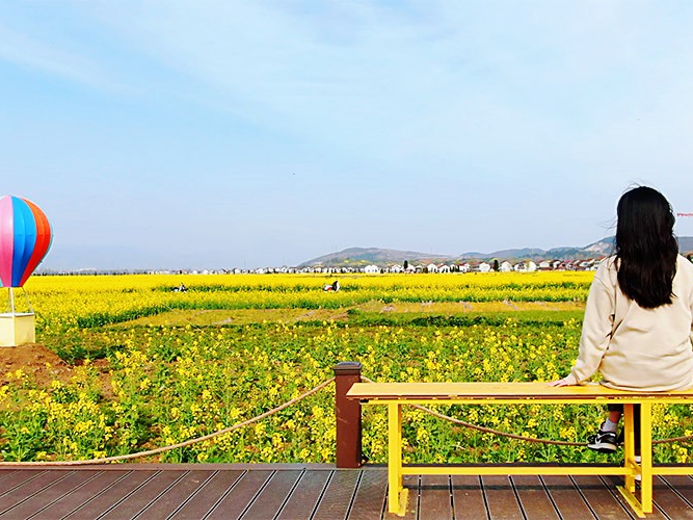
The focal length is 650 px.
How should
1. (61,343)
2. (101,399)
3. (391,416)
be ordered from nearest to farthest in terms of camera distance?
(391,416) < (101,399) < (61,343)

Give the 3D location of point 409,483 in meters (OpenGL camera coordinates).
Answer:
(0.44, -1.55, -4.52)

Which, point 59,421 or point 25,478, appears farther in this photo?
point 59,421

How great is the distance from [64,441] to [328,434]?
8.05 ft

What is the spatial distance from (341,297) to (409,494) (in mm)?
20811

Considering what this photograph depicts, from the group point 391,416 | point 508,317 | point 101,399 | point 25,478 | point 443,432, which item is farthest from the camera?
point 508,317

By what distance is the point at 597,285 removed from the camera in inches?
151

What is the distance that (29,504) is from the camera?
4.31 metres

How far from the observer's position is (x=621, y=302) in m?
3.79

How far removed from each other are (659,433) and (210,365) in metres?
6.91

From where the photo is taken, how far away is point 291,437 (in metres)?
6.74

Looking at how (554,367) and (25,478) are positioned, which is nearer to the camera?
(25,478)

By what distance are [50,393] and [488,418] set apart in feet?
20.2

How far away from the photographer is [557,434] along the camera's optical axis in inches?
240

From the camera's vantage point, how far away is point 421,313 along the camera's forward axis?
65.1 feet

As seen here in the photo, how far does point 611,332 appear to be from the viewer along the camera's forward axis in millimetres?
3853

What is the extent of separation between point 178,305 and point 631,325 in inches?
869

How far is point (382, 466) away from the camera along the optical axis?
4856 millimetres

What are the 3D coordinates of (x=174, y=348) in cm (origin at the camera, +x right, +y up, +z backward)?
(-329, -170, -1262)

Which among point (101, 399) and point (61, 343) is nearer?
point (101, 399)

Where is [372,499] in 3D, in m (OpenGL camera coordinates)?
(0.17, -1.55, -4.22)

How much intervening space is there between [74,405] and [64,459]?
0.82 metres

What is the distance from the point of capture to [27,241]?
1217cm
